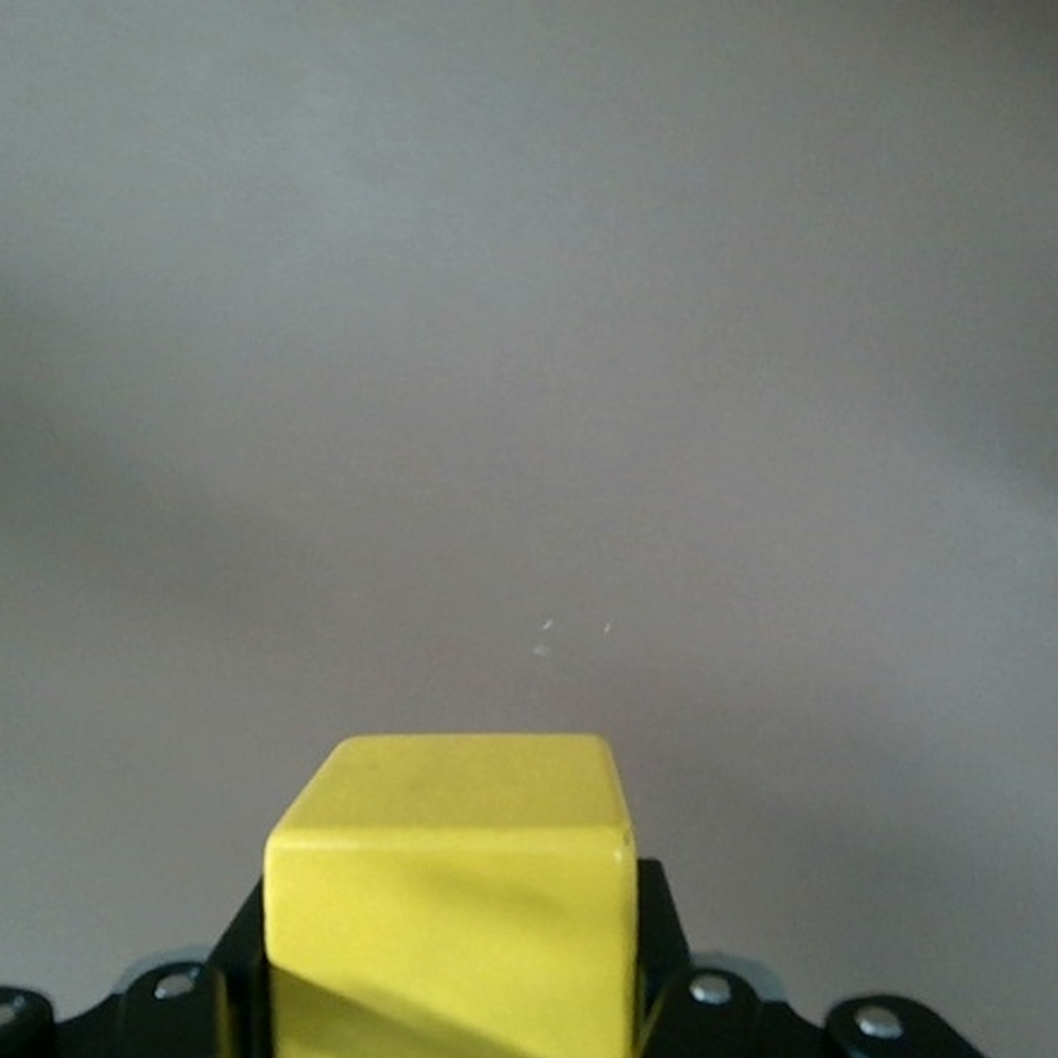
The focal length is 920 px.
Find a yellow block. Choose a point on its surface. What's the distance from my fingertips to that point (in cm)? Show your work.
Where the fingertips would meet: at (473, 909), depth ≈ 16.4 cm
Yellow block: at (450, 878), depth ≈ 12.5 cm
Ahead = object depth - fingertip depth = 12.5 - 16.4 = -3.9 cm
Right of the fingertips ≈ -0.1 cm
Down from the fingertips ≈ -1.8 cm
Distance = sqrt(ahead^2 + right^2 + down^2) = sqrt((-3.9)^2 + (-0.1)^2 + (-1.8)^2) = 4.3 cm
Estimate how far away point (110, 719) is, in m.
0.439
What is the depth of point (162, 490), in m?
0.418
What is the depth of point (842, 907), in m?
0.420
